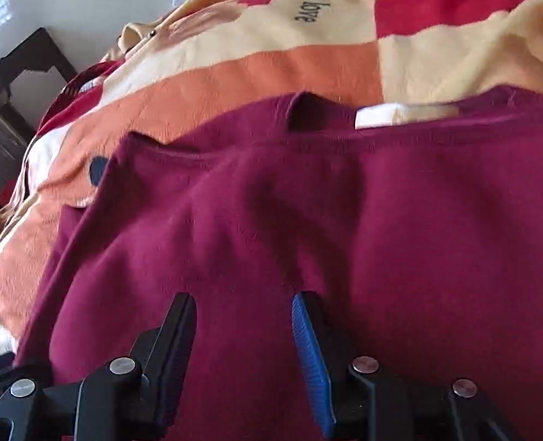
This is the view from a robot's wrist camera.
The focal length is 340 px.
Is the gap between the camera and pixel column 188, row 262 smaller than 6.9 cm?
no

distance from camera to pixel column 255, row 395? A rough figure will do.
11 cm

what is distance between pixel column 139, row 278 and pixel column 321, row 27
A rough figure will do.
21 cm

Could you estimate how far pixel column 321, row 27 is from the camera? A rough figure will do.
22 cm

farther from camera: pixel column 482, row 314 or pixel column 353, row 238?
pixel column 353, row 238

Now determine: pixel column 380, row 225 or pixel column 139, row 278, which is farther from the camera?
pixel column 139, row 278

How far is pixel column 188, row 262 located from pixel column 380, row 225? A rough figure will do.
8 cm

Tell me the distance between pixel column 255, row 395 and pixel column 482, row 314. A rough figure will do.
8 cm

